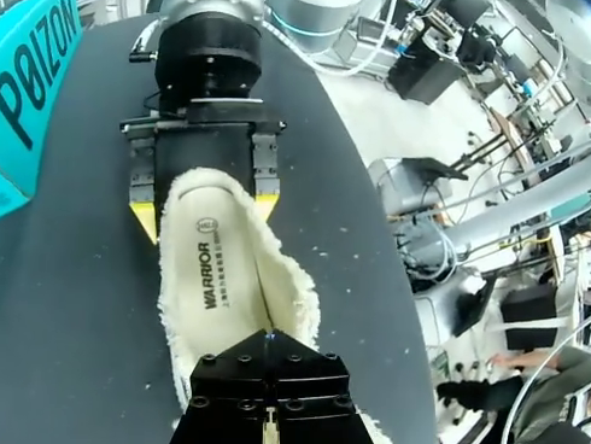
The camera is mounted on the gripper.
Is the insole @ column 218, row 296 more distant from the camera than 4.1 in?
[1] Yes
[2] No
1

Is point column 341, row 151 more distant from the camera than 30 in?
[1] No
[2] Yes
1

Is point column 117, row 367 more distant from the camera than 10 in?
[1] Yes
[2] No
2

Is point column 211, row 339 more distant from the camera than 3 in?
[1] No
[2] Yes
2

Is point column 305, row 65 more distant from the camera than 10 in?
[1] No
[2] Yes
2

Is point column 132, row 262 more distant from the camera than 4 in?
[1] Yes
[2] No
1

